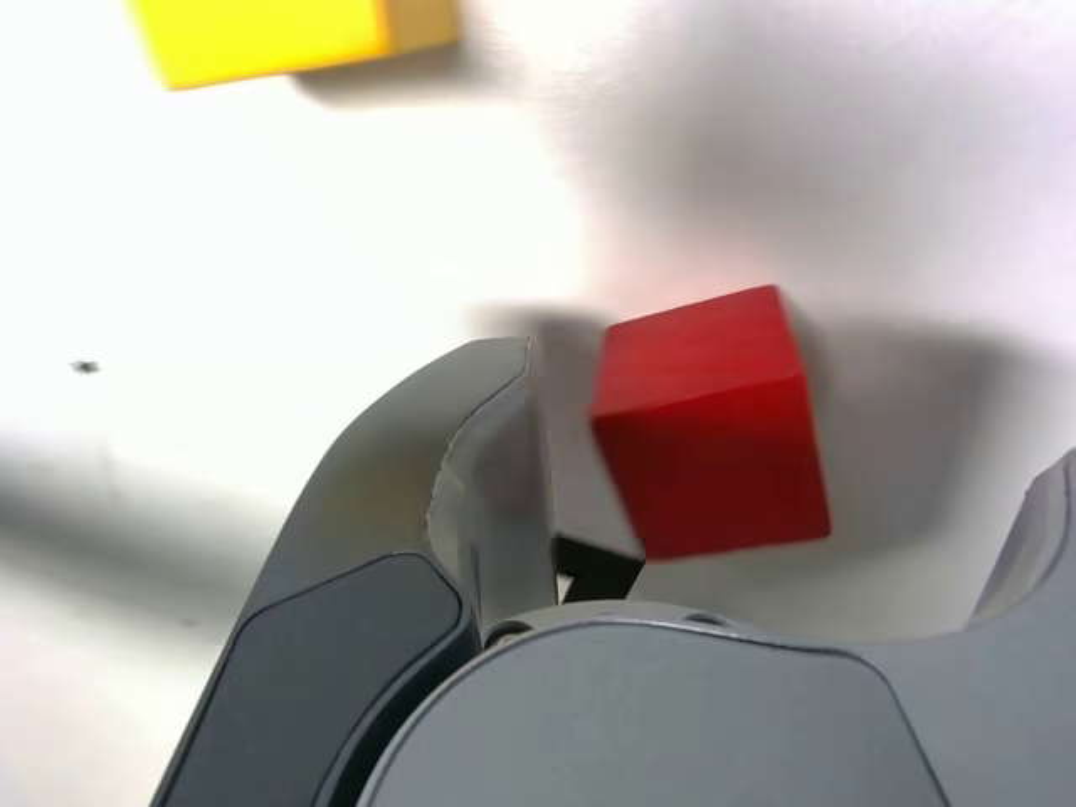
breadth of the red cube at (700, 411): 3.8 cm
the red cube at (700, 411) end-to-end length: 5.4 cm
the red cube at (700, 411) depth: 11.8 cm
